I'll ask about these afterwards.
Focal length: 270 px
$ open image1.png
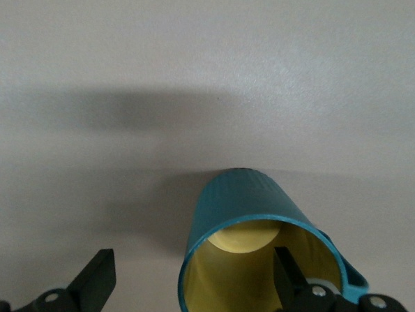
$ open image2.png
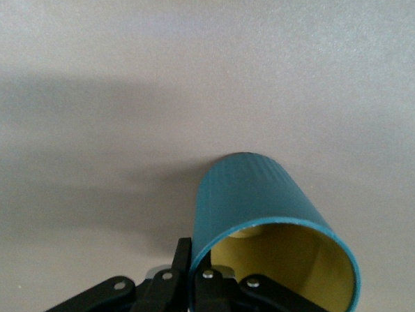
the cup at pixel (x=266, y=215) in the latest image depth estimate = 11.6 cm
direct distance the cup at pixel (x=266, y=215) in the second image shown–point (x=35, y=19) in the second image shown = 18.3 cm
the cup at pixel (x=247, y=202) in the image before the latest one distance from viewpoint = 14.4 cm
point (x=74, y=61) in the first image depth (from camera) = 19.5 cm
